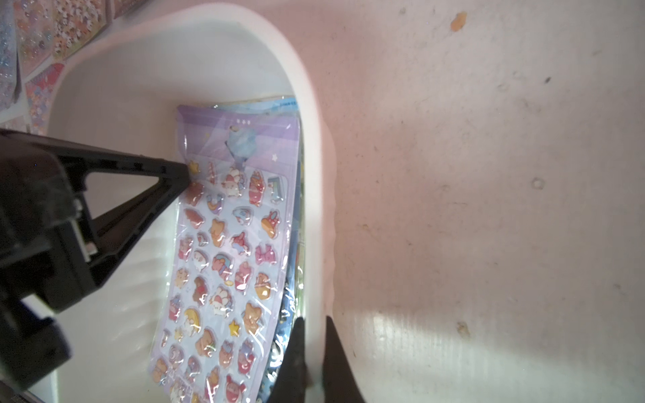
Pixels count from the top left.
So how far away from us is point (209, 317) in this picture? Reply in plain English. About 16 centimetres from the camera.
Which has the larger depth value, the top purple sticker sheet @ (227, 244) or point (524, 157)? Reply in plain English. The top purple sticker sheet @ (227, 244) is the more distant one.
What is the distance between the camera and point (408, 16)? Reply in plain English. I'd estimate 12 centimetres.
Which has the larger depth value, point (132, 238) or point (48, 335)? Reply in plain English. That's point (132, 238).
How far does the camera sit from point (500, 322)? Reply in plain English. It's about 11 centimetres away.
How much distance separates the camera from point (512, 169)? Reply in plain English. Depth: 10 centimetres.
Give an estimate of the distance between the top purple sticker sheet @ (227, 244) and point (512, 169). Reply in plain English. I get 16 centimetres.
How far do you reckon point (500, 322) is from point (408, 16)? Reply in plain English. Roughly 15 centimetres in a straight line.
